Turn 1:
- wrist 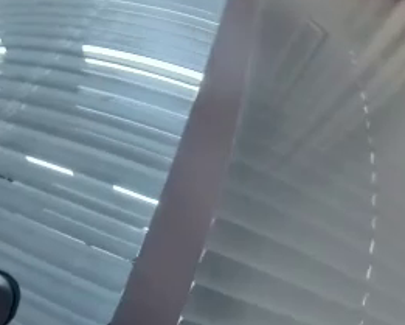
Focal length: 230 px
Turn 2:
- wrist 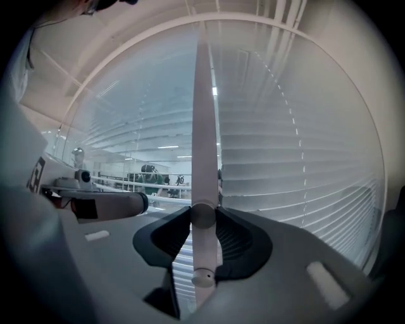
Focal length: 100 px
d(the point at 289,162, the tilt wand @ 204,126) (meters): 0.155
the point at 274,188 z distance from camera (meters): 0.127
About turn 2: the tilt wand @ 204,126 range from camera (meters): 0.118
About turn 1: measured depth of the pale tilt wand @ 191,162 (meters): 0.144
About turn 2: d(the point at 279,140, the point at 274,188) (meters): 0.084
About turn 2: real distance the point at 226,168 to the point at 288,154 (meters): 0.116
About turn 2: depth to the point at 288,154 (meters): 0.133
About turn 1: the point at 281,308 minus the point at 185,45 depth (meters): -0.109
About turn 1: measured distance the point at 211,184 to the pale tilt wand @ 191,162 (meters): 0.018
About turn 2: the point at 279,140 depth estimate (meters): 0.139
